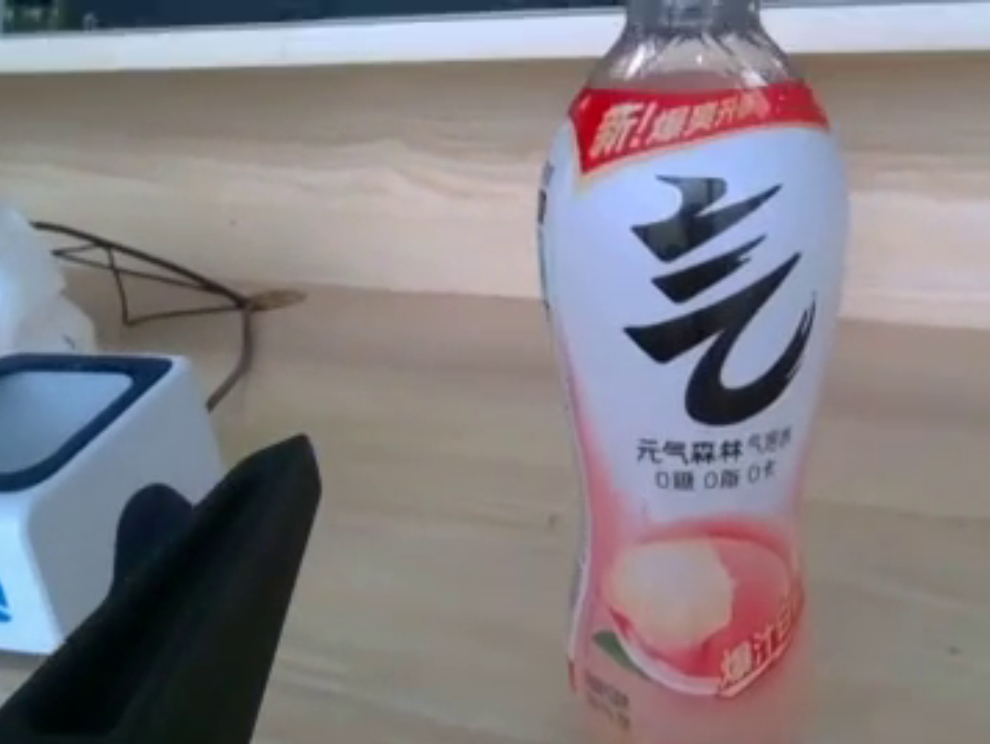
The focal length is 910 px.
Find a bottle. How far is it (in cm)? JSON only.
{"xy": [697, 176], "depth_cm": 16.2}
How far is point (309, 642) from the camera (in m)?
0.295
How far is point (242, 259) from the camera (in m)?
0.666
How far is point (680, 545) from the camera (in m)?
0.203
